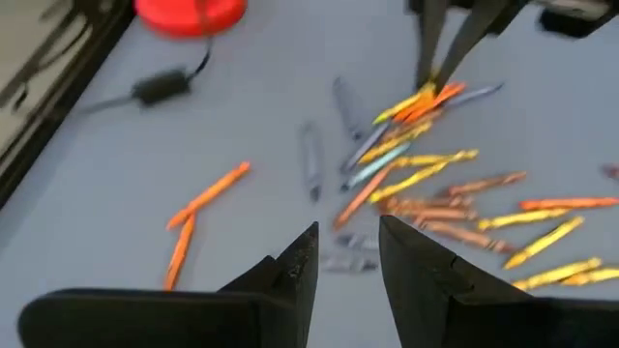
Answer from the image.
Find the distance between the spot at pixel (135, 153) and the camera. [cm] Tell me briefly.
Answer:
32.2 centimetres or so.
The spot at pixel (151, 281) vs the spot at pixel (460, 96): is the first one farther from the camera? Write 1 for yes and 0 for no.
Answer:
0
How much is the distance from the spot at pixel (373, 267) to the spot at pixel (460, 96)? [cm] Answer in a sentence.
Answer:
They're about 23.3 centimetres apart.
